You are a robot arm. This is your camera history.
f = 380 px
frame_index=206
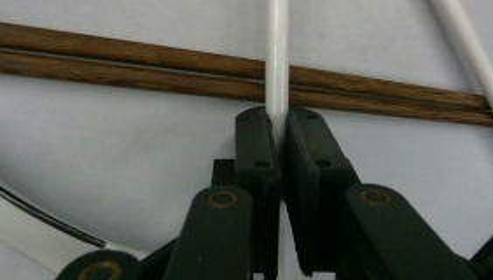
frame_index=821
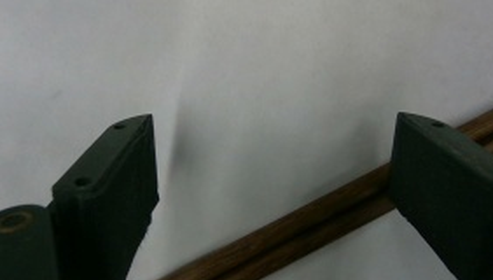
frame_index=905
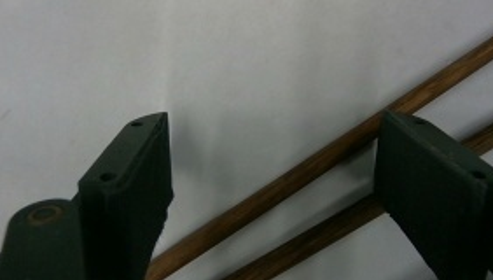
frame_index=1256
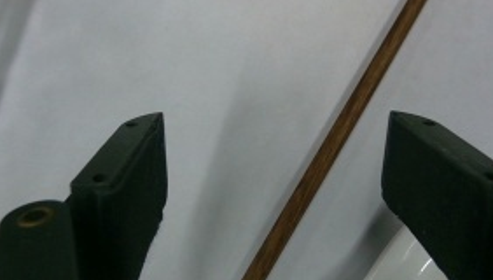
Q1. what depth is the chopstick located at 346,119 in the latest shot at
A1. 5.6 inches

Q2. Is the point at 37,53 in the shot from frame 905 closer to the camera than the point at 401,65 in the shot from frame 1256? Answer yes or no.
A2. Yes

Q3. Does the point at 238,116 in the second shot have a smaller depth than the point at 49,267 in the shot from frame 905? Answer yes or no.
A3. No

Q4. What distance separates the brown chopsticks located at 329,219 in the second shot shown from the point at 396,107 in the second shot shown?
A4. 1.5 inches

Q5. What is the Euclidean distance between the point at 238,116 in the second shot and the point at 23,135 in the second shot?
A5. 2.8 inches

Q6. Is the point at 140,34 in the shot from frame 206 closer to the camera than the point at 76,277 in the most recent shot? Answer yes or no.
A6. No

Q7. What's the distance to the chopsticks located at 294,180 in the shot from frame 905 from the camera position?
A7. 4.4 inches

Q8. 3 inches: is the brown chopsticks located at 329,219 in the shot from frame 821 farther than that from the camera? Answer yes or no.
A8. Yes

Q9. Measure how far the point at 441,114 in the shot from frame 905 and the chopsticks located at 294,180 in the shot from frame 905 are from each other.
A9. 1.8 inches

